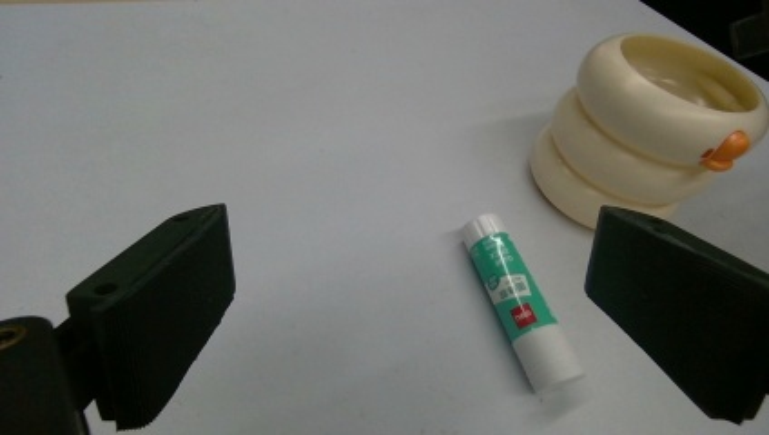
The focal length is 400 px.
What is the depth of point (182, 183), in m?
0.239
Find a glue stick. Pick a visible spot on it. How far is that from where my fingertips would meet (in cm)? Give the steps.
Where the fingertips would meet: at (419, 224), depth ≈ 11.2 cm
Glue stick: at (521, 301), depth ≈ 20.2 cm
Forward = object depth − fingertip depth = 20.2 − 11.2 = 9.0 cm
Right of the fingertips ≈ 6.0 cm
Down from the fingertips ≈ 4.1 cm
Straight-line distance = √(forward² + right² + down²) = √(9.0² + 6.0² + 4.1²) = 11.6 cm
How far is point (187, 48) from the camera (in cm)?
32.3
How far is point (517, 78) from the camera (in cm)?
37.8
